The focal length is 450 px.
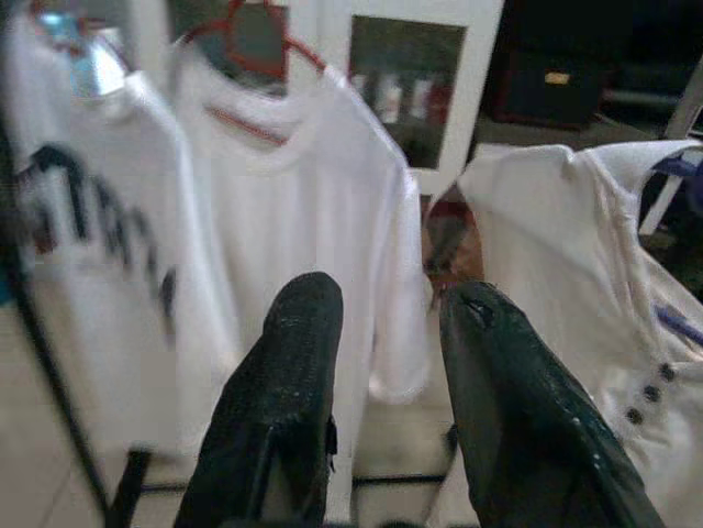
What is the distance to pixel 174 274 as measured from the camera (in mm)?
402

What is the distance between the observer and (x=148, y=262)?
1.434 feet

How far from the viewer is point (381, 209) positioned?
1.206 ft

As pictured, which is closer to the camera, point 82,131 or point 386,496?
point 82,131

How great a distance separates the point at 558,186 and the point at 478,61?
0.717 m

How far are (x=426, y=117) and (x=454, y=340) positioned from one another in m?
1.029

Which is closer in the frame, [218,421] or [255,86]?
[218,421]

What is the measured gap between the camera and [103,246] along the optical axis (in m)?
0.474

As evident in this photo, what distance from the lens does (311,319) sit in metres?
0.078

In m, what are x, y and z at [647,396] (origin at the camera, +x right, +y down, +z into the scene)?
(0.203, 0.091, 0.312)

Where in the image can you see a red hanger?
[257, 44]

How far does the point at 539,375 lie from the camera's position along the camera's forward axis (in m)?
0.065

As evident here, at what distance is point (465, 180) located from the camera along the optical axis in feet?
1.333

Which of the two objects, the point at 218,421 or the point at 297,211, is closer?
the point at 218,421

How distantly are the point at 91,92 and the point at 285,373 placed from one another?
39.4 cm

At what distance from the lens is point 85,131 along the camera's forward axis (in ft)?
1.283

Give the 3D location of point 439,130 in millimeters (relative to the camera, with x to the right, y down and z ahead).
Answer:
(195, -318, 1050)

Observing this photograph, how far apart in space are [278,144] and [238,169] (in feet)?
0.188
